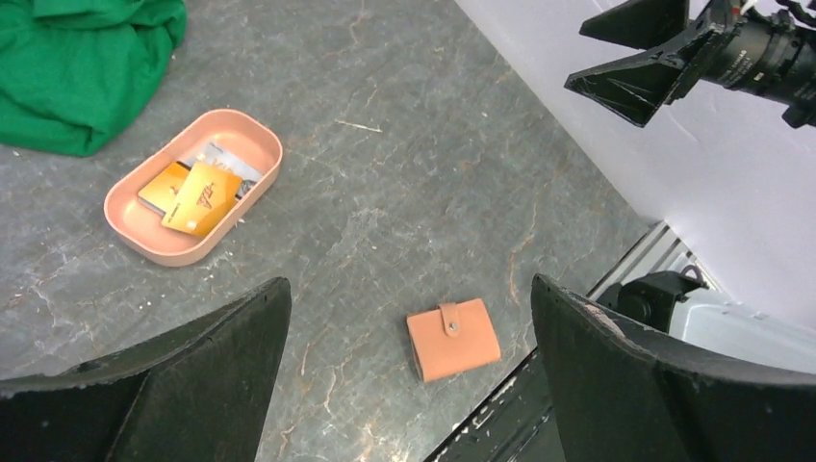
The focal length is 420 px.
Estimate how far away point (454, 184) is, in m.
0.614
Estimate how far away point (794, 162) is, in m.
0.582
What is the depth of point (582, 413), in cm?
10.3
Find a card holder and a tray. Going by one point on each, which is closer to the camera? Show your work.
Card holder: pixel (454, 342), depth ≈ 48.1 cm
Tray: pixel (168, 247), depth ≈ 42.7 cm
Depths: 42.7 < 48.1
Closer to the camera: tray
